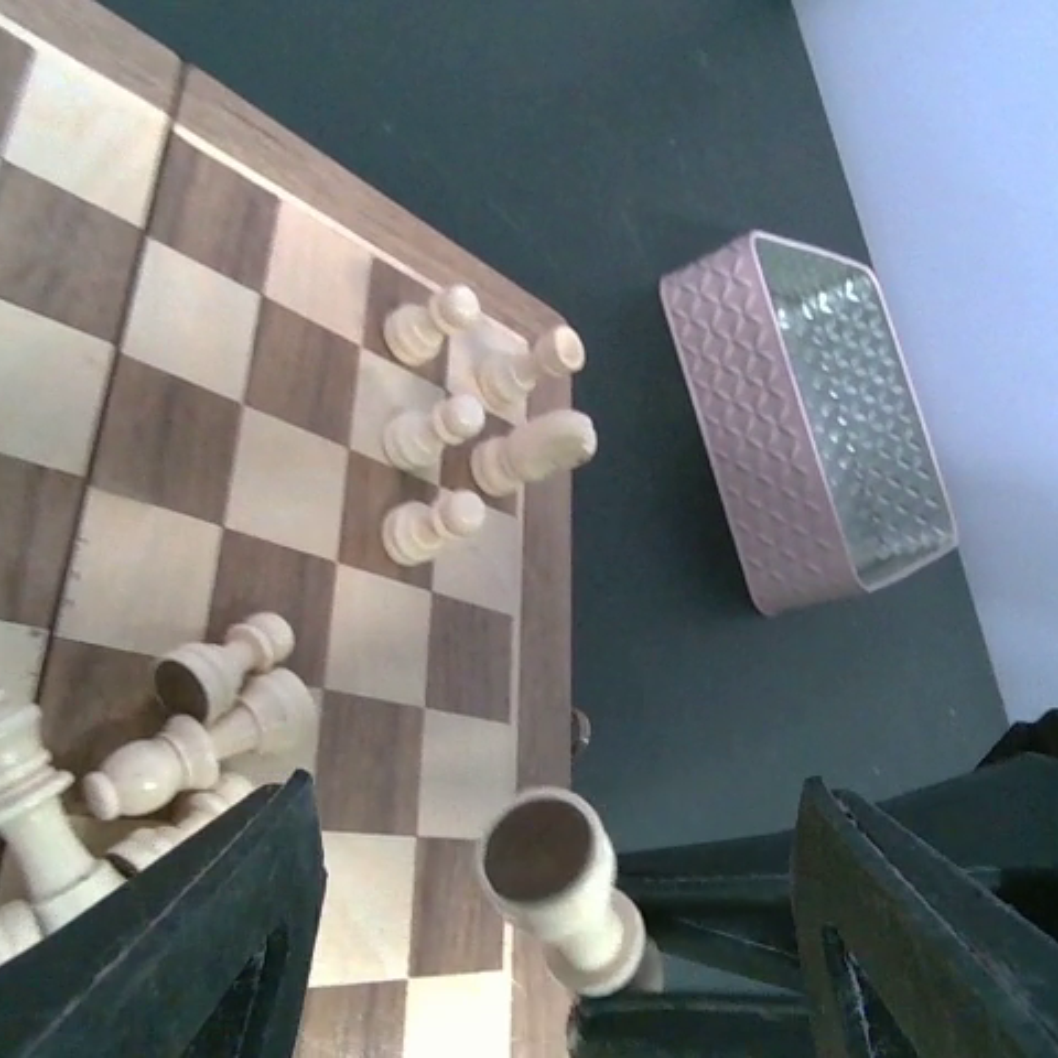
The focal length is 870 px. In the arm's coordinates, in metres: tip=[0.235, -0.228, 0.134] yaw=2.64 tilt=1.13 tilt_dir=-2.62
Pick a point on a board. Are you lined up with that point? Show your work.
Board: pixel (126, 384)
Going straight down, the gripper lands at: (148, 867)
Error right in the picture ≈ -0.025 m
Error up in the picture ≈ 0.093 m
Picture right, in the arm's axes = (cos(yaw), sin(yaw)) = (cos(2.64), sin(2.64)) = (-0.877, 0.481)
Picture up, in the arm's axes = (-sin(yaw), cos(yaw)) = (-0.481, -0.877)
Move = error right · picture right + error up · picture up = -0.025 · (-0.877, 0.481) + 0.093 · (-0.481, -0.877) = (-0.023, -0.094) m
Target = tip + move = (0.235, -0.228) + (-0.023, -0.094) = (0.212, -0.322) m
Length of the move = √((-0.023)² + (-0.094)²) = 0.097 m
Lined up (within 0.02 m)? 0.097 ≥ 0.02, so no
